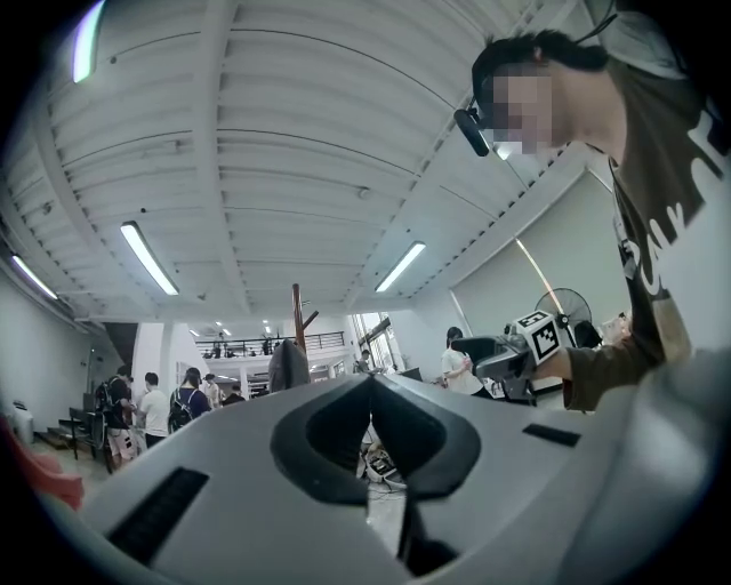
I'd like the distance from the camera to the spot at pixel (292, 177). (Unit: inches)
About 50.7 in.
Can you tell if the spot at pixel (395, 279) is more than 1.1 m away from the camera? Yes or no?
Yes.
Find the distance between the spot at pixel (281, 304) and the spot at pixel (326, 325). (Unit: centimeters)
About 208.4 cm.
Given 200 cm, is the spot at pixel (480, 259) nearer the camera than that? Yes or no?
No.
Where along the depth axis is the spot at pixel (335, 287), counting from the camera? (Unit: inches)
About 123.3 in.
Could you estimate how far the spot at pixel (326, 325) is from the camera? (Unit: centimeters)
About 504.1 cm.
